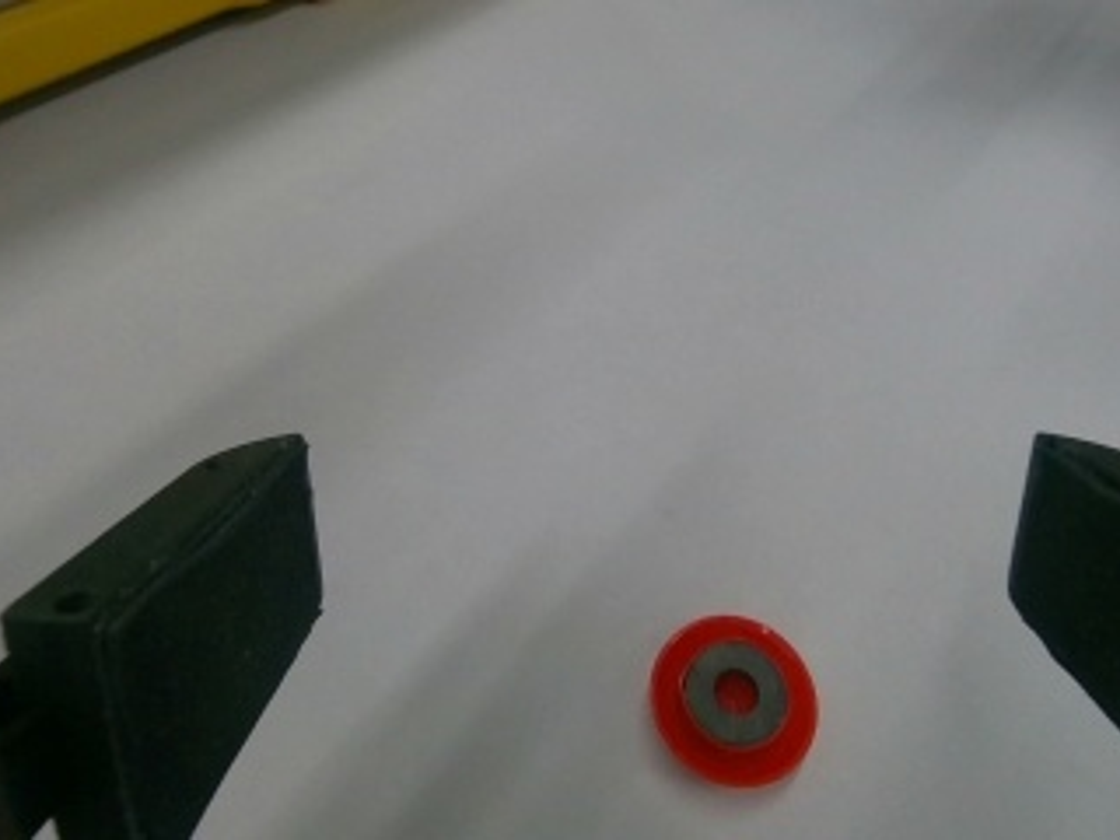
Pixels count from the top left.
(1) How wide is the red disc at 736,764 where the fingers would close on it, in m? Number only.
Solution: 0.029
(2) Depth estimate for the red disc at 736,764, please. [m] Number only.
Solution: 0.128
